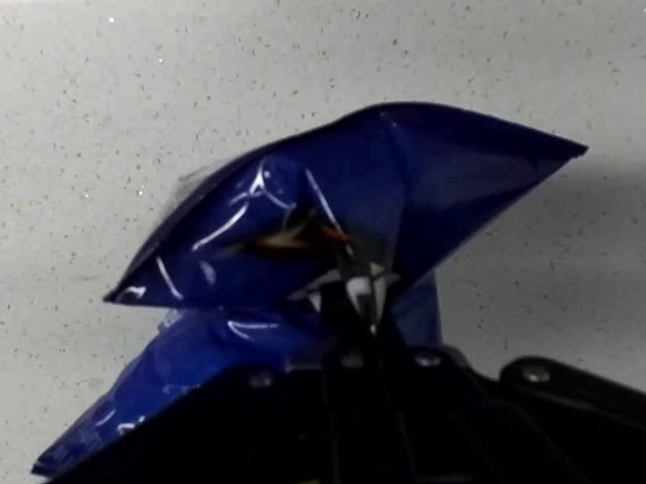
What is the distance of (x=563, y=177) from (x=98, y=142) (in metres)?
0.259

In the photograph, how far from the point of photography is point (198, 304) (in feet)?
0.506

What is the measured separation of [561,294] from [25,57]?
1.093 feet

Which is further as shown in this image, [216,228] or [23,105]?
[23,105]

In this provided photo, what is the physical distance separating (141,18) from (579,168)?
251 mm

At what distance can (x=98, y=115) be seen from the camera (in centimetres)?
35.6

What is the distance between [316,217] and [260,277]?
0.77 inches

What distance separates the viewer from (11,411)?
0.402 meters

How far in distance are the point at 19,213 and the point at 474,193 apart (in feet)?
0.972

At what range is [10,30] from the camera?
1.112ft

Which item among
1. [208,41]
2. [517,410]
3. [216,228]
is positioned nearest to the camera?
[517,410]

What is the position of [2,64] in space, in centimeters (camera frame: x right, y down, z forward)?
(-17.4, -9.7, 34.3)

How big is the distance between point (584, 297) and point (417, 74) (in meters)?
0.165

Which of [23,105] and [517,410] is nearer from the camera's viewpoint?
[517,410]

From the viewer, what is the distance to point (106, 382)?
1.316 feet

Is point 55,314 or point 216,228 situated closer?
point 216,228

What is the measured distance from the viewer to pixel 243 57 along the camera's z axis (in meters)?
0.354

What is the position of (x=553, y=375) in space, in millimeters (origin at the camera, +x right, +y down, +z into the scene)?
(41, 24, 126)

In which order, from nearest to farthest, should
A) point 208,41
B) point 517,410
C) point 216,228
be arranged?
point 517,410 → point 216,228 → point 208,41

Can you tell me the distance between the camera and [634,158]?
388 mm

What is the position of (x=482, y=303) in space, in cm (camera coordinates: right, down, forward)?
(9.3, 3.7, 40.8)

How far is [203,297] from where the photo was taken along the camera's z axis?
153 mm

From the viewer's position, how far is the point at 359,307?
0.504 ft
